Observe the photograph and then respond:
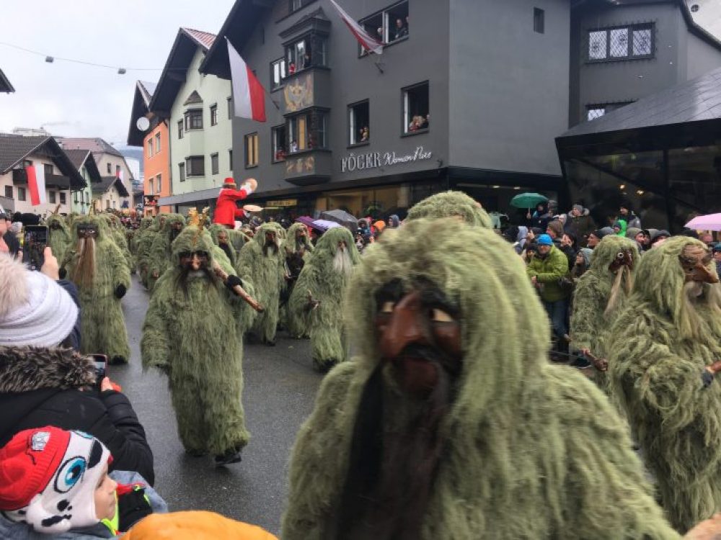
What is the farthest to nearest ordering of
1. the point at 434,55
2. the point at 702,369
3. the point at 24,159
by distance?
the point at 24,159 > the point at 434,55 > the point at 702,369

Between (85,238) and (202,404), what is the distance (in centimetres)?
365

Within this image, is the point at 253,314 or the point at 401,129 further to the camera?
the point at 401,129

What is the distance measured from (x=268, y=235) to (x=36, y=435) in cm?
766

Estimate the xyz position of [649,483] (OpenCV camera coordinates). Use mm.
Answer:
(711, 525, 1419)

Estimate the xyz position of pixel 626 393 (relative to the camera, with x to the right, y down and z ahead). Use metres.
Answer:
(1.48, 0.69, 3.23)

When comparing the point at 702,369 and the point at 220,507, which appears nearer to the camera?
the point at 702,369

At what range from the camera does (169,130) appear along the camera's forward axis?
37125 millimetres

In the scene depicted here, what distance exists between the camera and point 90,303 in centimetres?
709

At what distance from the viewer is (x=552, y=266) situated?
301 inches

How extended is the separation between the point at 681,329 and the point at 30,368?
3.02 meters

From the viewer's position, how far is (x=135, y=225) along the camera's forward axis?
23.0 m

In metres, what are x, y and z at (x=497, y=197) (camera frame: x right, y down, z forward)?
(4.42, -2.33, 18.61)

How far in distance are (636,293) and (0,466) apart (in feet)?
10.5

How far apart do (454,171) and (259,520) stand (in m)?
14.2

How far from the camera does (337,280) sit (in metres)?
7.45

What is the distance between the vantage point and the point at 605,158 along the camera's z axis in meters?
15.2

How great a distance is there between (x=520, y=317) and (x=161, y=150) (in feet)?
139

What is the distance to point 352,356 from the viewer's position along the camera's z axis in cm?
155

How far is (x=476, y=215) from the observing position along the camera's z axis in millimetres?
3396

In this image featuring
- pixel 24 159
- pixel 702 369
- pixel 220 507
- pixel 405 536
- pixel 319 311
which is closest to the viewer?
pixel 405 536

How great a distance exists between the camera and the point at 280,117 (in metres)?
24.0

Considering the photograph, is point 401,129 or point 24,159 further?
point 24,159
